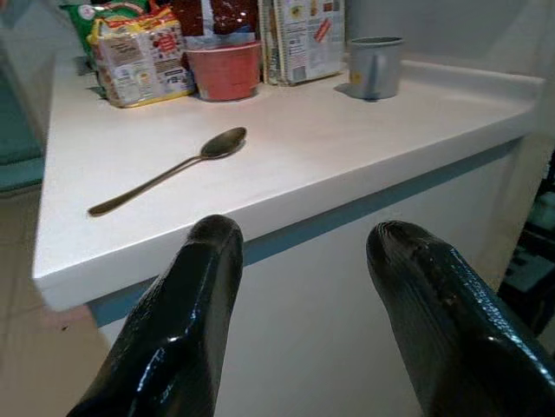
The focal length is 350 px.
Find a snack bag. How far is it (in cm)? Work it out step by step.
Position in the image: (137, 52)
Edges: (97, 67), (183, 47)
Size in pixels = sqrt((183 - 97)^2 + (67 - 47)^2) = 88 px
Physical size ≈ 14.2 cm
Depth = focal length * physical size / size in pixels = 350 * 14.2 / 88 = 56.5 cm
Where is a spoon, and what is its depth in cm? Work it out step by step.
Position in the image: (228, 142)
Edges: (88, 213), (246, 134)
Size in pixels = sqrt((246 - 88)^2 + (213 - 134)^2) = 177 px
Physical size ≈ 18.0 cm
Depth = focal length * physical size / size in pixels = 350 * 18.0 / 177 = 35.6 cm
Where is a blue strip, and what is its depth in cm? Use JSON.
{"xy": [113, 307], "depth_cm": 27.8}
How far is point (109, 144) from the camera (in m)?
0.45
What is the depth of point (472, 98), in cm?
49.2
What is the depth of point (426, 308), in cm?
6.9
